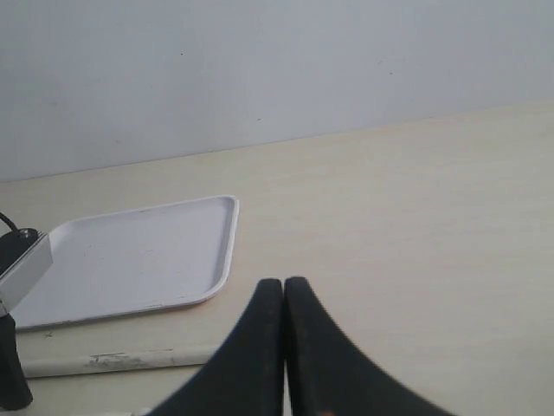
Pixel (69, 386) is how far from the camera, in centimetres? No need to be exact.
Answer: 36
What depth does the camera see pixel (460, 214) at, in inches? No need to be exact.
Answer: 18
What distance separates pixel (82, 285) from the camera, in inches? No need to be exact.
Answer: 18
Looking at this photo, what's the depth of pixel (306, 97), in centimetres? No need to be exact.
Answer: 67
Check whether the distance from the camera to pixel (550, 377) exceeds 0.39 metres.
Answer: no
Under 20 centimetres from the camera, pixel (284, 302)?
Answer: yes
